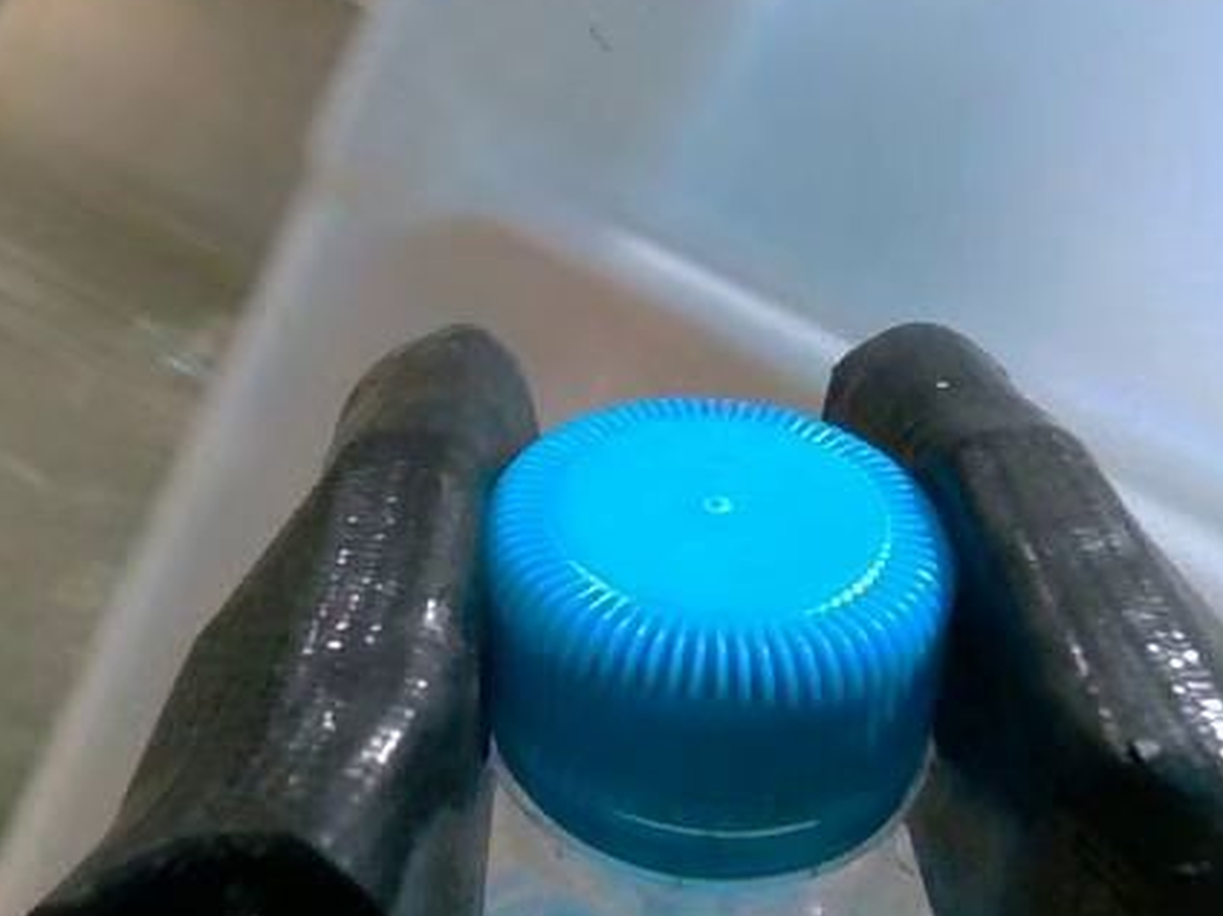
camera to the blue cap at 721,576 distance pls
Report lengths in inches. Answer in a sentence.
The distance from the camera to the blue cap at 721,576 is 2.7 in.
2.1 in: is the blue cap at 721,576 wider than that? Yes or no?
no
